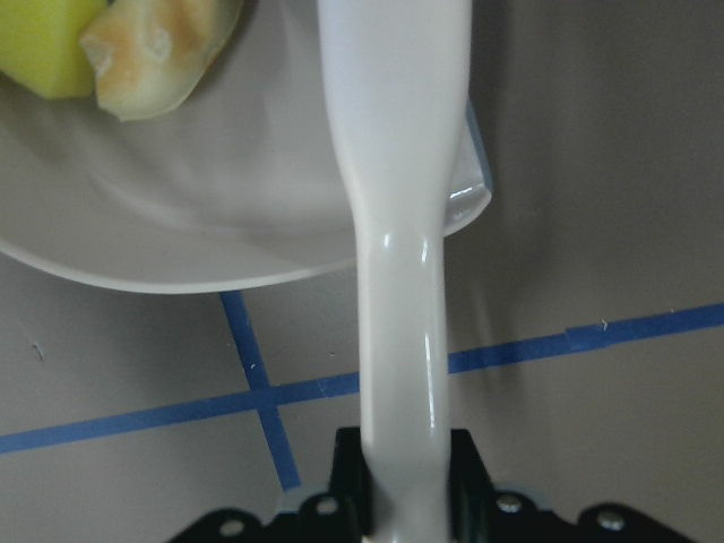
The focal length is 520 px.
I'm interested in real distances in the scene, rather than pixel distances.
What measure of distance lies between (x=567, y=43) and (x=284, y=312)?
0.511ft

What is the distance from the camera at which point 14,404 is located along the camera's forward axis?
26.3cm

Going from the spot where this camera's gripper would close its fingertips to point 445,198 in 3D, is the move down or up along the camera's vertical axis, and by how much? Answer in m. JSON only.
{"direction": "up", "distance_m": 0.078}

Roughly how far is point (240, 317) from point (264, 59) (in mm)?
110

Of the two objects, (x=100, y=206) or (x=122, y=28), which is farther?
(x=100, y=206)

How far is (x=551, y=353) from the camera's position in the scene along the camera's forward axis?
22.5cm

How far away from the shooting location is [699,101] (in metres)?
0.192

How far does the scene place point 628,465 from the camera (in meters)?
0.237

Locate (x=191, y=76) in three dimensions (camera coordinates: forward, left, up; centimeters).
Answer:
(19.3, 6.5, 7.1)

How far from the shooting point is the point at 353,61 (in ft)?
0.405

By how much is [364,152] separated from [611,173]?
4.84 inches

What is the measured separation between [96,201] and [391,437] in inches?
6.03

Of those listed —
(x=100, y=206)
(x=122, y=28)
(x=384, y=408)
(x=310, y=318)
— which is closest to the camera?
(x=384, y=408)

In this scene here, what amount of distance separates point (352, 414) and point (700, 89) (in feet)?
0.635

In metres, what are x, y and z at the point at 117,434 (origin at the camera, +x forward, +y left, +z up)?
(0.262, 0.126, -0.084)

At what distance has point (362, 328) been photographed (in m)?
0.133

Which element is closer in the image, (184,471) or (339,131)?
(339,131)

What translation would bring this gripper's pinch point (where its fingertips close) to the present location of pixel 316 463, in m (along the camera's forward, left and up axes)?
(0.094, 0.036, -0.035)

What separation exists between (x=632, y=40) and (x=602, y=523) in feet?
0.542

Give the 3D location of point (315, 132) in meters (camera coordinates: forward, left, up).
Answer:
(0.196, 0.020, 0.051)

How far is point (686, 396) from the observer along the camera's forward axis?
22.5 cm

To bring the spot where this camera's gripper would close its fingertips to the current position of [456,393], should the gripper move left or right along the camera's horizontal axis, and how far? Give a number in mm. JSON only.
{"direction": "right", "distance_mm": 29}

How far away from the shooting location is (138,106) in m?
0.193

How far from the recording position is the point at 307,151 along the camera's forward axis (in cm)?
19.5

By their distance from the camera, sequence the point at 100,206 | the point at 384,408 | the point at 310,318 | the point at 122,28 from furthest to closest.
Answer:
the point at 310,318 → the point at 100,206 → the point at 122,28 → the point at 384,408

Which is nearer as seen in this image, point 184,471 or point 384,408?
point 384,408

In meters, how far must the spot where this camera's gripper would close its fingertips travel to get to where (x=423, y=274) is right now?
0.066
